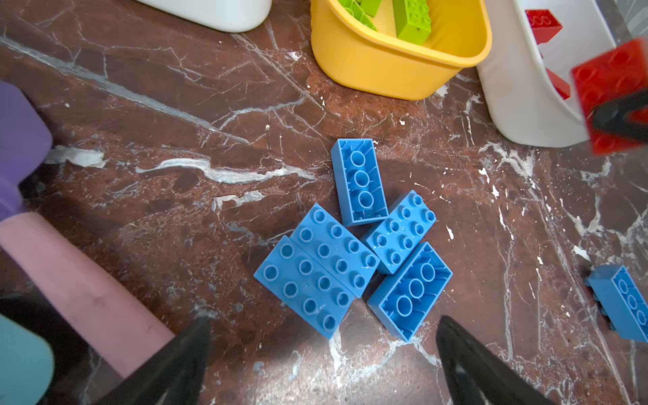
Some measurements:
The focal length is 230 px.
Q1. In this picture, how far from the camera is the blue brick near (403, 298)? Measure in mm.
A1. ~168 mm

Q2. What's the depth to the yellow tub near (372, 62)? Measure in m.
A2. ~0.187 m

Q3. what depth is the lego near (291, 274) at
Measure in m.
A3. ~0.151 m

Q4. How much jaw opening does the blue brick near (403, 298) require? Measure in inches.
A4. ~1.5 in

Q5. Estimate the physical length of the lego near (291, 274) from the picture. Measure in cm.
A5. ~6.3 cm

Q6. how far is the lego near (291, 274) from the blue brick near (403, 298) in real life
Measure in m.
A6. ~0.085 m

